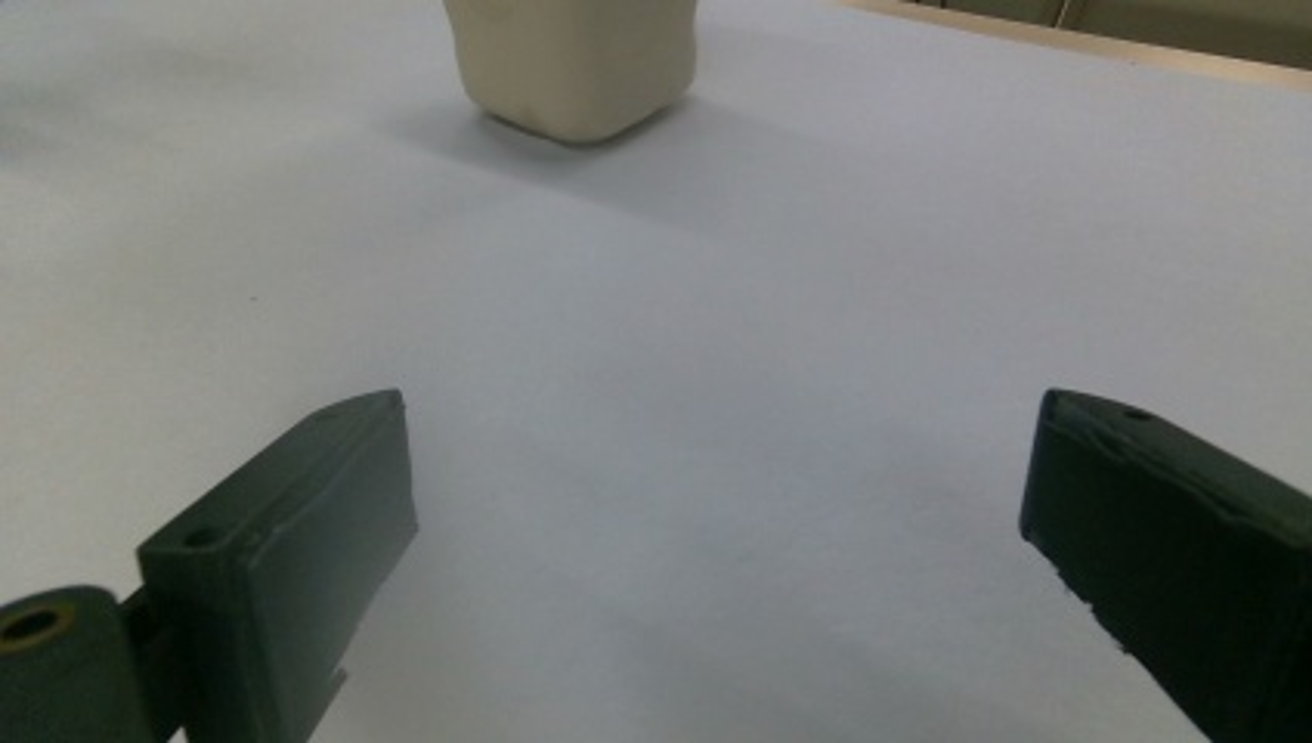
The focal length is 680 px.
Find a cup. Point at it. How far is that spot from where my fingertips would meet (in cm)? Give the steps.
Where the fingertips would meet: at (708, 410), depth ≈ 11.2 cm
Cup: at (574, 60), depth ≈ 23.4 cm
Ahead = object depth - fingertip depth = 23.4 - 11.2 = 12.2 cm
Right of the fingertips ≈ -3.7 cm
Down from the fingertips ≈ -11.5 cm
Total distance = √(ahead² + right² + down²) = √(12.2² + (-3.7)² + (-11.5)²) = 17.2 cm
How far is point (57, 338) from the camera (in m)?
0.190
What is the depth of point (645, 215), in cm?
23.1
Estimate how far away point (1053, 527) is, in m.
0.086
